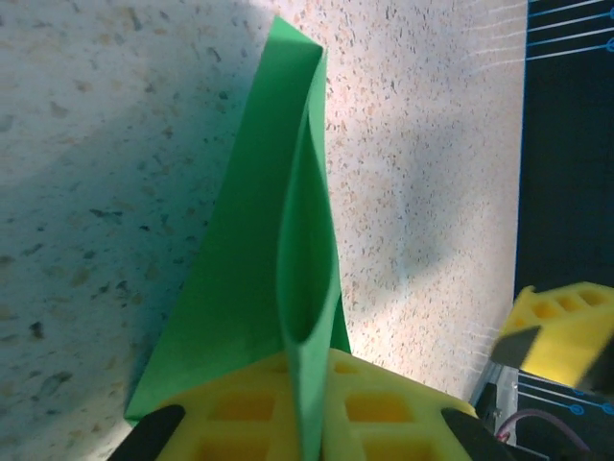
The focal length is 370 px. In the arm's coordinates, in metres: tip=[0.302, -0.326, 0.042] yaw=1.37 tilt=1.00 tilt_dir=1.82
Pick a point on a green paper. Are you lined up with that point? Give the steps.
Green paper: pixel (261, 295)
Going straight down, the gripper lands at: (247, 345)
Gap right in the image ≈ 0.005 m
Gap up in the image ≈ 0.013 m
Image right, in the arm's axes = (cos(yaw), sin(yaw)) = (cos(1.37), sin(1.37)) = (0.199, 0.980)
Image up, in the arm's axes = (-sin(yaw), cos(yaw)) = (-0.980, 0.199)
Move = gap right × image right + gap up × image up = 0.005 × (0.199, 0.980) + 0.013 × (-0.980, 0.199) = (-0.012, 0.007) m
New position = tip + move = (0.302, -0.326) + (-0.012, 0.007) = (0.290, -0.319) m
Length of the move = √((-0.012)² + 0.007²) = 0.014 m
Lined up (within 0.02 m)? 0.014 < 0.02, so yes
